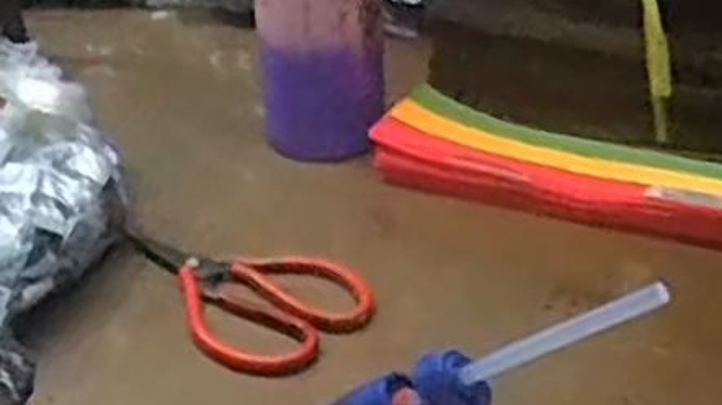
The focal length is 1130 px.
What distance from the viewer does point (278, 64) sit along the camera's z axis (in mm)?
817

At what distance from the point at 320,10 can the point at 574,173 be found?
0.204 metres

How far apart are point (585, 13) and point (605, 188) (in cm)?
12.9

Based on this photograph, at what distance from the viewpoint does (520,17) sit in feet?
2.644

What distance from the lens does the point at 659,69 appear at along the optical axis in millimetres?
804

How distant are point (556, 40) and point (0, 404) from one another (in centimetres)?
52.1

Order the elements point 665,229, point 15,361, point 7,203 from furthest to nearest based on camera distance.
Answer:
point 665,229
point 7,203
point 15,361

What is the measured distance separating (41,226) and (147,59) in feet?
1.842

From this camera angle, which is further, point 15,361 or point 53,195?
point 53,195

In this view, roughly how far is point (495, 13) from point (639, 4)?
10.1 centimetres

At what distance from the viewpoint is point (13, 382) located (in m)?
0.420

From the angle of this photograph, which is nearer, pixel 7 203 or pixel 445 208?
pixel 7 203

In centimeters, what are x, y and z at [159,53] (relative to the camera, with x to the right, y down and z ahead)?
(-21.1, -15.7, 116.6)

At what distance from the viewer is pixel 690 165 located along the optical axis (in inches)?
29.97

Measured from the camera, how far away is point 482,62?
866 millimetres

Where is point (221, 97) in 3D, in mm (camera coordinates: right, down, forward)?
(-139, -105, 1115)

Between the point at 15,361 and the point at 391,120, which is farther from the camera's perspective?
the point at 391,120

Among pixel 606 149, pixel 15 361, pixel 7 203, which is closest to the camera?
pixel 15 361

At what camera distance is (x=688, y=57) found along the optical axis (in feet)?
2.611

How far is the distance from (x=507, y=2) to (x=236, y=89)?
1.204 feet

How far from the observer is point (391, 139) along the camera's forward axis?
2.598ft

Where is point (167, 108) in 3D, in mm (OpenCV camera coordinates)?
(-202, -98, 1166)

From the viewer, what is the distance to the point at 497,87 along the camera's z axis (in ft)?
2.885
